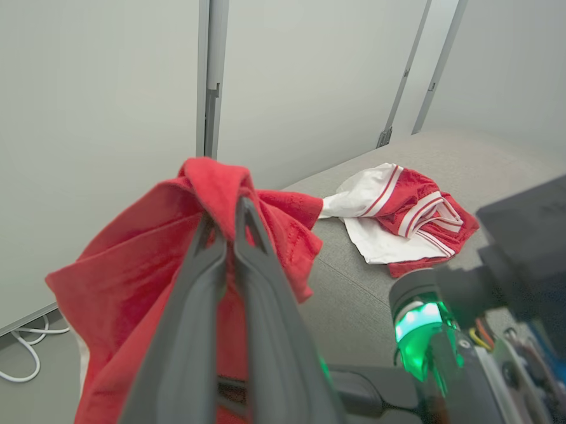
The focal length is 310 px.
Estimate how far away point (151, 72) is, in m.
0.610
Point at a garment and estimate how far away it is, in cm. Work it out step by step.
Location: (411, 228)
Opposite edges: (362, 255), (433, 181)
Size in the image = sqrt((433 - 362)^2 + (255 - 181)^2) = 103 px
Physical size: about 15.8 cm
Distance from the camera = focal length * physical size / size in the image = 310 * 15.8 / 103 = 47.6 cm
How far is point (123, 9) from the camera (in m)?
0.527
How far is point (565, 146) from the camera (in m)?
1.012
